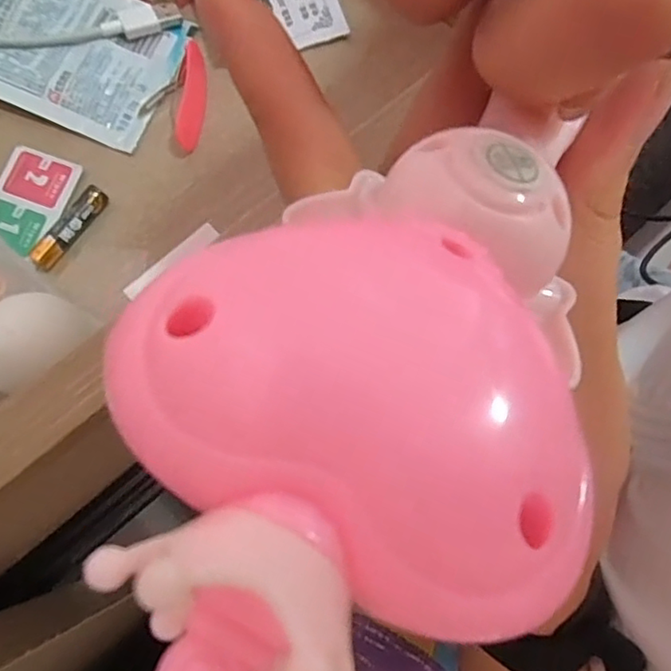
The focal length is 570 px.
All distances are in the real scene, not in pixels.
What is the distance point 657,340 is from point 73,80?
0.298m

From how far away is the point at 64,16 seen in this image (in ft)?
0.936

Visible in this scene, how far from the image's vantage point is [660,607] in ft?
0.573

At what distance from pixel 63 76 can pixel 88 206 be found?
69 mm

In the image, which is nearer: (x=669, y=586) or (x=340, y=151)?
(x=340, y=151)

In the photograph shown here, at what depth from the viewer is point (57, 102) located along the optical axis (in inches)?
10.87

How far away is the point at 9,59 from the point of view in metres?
0.276

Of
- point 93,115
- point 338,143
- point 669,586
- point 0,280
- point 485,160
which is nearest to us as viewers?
point 485,160

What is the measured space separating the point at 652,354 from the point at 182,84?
0.825ft

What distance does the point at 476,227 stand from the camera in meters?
0.070

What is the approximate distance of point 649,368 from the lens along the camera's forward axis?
0.250m

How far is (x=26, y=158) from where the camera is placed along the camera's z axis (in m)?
0.273

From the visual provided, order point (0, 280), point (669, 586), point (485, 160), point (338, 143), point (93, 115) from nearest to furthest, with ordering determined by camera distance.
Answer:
point (485, 160) → point (338, 143) → point (669, 586) → point (0, 280) → point (93, 115)

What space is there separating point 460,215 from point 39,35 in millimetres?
288

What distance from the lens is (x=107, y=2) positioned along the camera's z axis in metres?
0.290

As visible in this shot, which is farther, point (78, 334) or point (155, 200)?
point (155, 200)

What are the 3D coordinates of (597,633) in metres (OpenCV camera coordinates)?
(0.092, 0.105, 0.192)

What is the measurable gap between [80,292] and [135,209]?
47 millimetres

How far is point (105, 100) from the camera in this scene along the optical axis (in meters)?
0.280

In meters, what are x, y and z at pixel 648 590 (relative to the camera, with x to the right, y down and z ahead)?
(0.104, 0.084, 0.181)

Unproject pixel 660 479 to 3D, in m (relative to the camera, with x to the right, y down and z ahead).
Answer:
(0.119, 0.053, 0.201)

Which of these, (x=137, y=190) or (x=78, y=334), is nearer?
(x=78, y=334)
